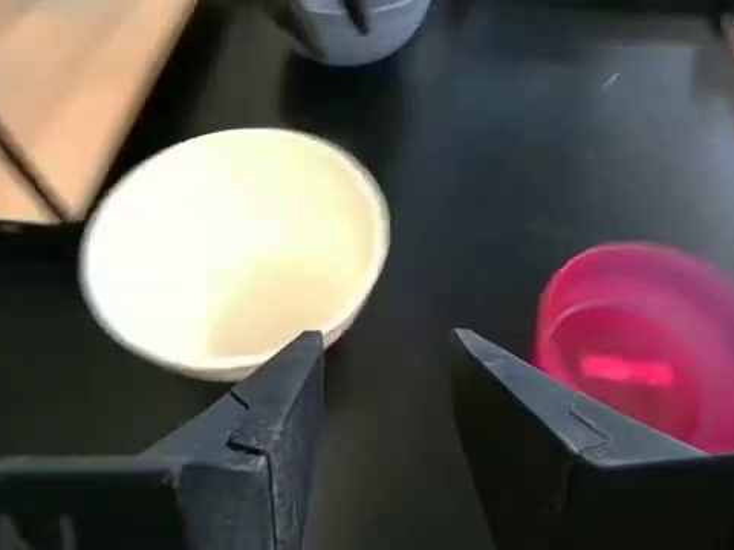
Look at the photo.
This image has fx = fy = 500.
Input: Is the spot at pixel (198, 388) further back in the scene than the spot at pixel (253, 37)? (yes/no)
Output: No.
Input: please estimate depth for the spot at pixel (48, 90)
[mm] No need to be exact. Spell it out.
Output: Three hundred fifty millimetres.
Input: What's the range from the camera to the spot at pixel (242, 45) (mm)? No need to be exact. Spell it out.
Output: Four hundred sixty millimetres.
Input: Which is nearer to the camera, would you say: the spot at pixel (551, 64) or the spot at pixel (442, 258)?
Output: The spot at pixel (442, 258).
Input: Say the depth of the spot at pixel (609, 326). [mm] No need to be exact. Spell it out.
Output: Three hundred three millimetres.
